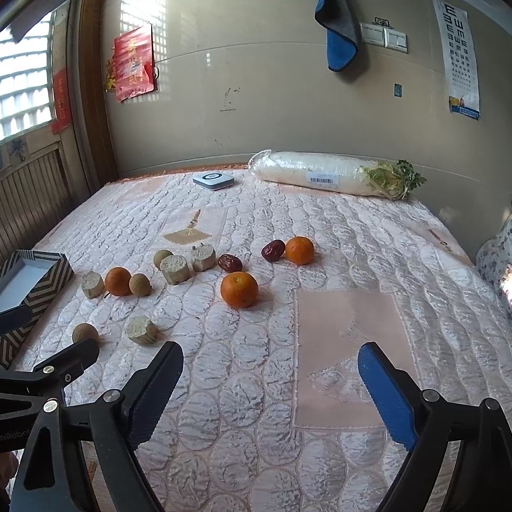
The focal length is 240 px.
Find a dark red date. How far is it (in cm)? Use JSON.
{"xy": [273, 250], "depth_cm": 26.5}
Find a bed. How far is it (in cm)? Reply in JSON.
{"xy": [344, 244], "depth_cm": 29.4}
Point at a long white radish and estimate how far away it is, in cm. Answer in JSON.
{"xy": [316, 175], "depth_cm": 40.1}
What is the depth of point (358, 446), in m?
0.12
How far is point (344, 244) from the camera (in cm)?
29.4
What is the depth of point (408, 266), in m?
0.26
